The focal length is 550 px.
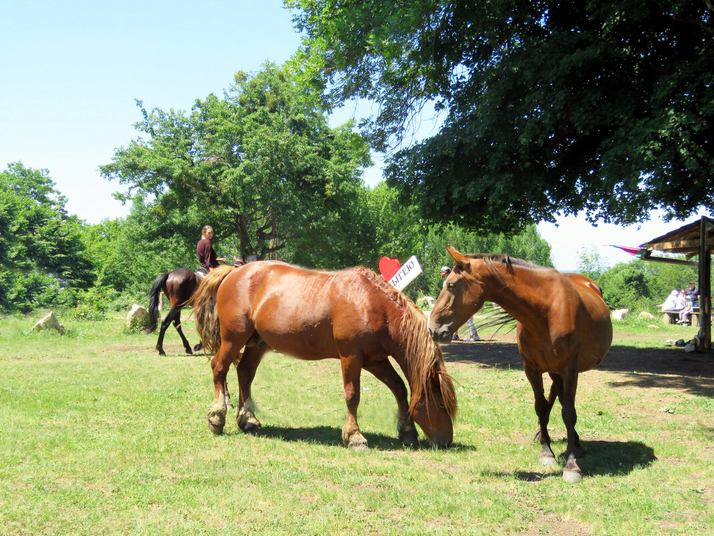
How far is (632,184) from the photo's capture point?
9383mm

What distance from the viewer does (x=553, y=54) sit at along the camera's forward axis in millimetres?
10594

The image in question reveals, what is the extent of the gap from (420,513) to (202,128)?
33.1 meters

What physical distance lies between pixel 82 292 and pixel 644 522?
34.0 meters

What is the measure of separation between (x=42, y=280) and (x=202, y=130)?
13.0m

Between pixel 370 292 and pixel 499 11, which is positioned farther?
pixel 499 11

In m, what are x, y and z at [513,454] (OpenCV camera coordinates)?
(1.63, 1.94, 5.72)

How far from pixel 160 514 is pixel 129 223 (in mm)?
45254

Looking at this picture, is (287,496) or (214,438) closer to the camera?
(287,496)

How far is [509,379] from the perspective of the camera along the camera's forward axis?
10422 millimetres

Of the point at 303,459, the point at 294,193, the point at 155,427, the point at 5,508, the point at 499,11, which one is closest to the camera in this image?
the point at 5,508

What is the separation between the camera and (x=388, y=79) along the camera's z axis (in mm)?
13938

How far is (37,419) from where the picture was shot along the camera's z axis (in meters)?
6.68

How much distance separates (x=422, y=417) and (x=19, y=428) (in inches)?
180

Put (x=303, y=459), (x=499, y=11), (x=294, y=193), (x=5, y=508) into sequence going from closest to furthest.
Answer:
(x=5, y=508) < (x=303, y=459) < (x=499, y=11) < (x=294, y=193)

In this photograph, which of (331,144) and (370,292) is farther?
(331,144)

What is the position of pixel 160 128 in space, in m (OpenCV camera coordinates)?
(-11.94, -8.50, 33.34)

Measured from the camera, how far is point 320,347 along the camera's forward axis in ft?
20.5

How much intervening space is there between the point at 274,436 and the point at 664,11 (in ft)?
34.6

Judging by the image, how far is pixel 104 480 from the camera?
4652 millimetres

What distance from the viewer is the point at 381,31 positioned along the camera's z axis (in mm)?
11039

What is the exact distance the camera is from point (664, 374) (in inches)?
436

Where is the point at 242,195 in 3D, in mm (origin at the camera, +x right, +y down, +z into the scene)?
(-6432, -4050, 30734)
